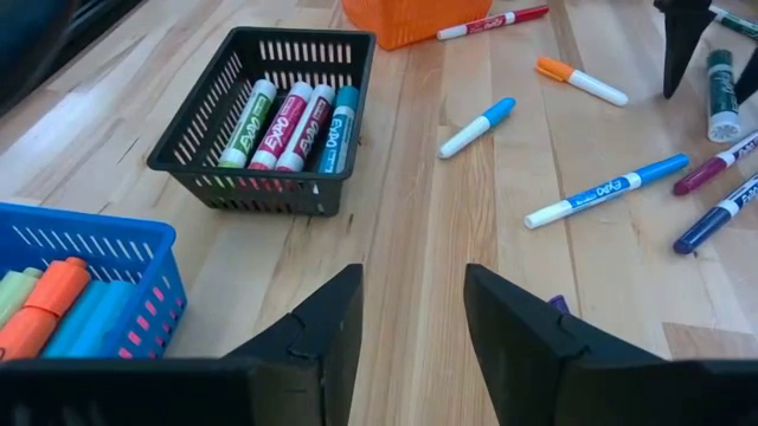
> Which is more near to the fingers, the blue bin at pixel 83,297 or the black slotted plastic bin at pixel 267,118? Answer in a sentence.
It's the blue bin.
